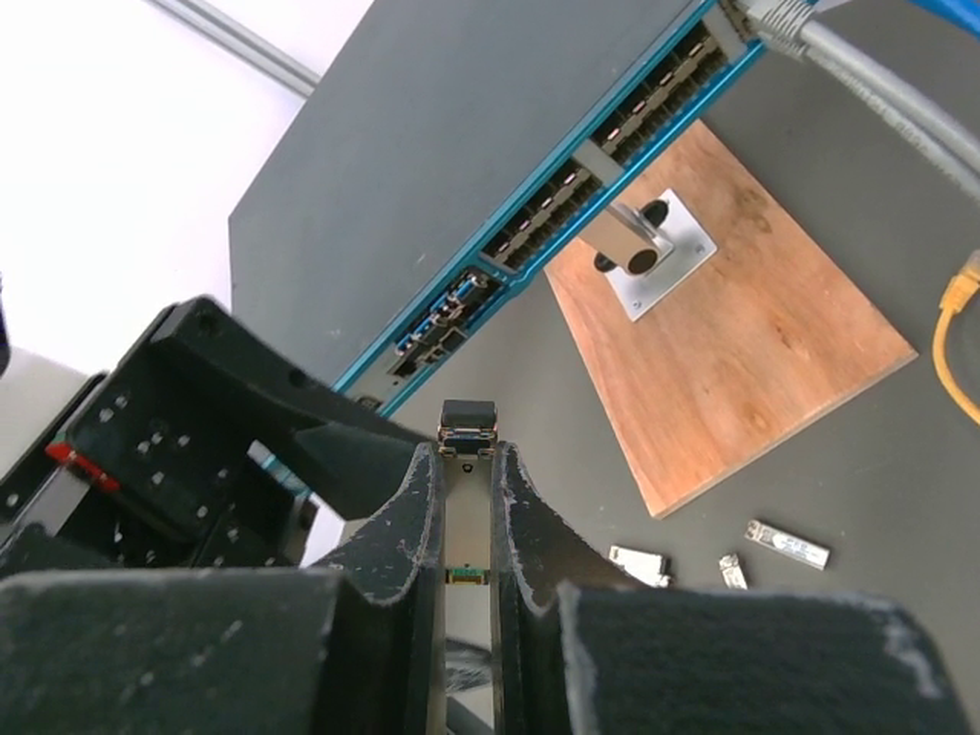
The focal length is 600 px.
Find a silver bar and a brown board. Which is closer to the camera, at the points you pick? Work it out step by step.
Silver bar: at (793, 547), depth ≈ 40.6 cm
Brown board: at (767, 337), depth ≈ 46.2 cm
Depths: 40.6 < 46.2
Answer: silver bar
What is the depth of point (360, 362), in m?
0.308
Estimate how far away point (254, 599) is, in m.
0.033
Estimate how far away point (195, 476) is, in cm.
17.9
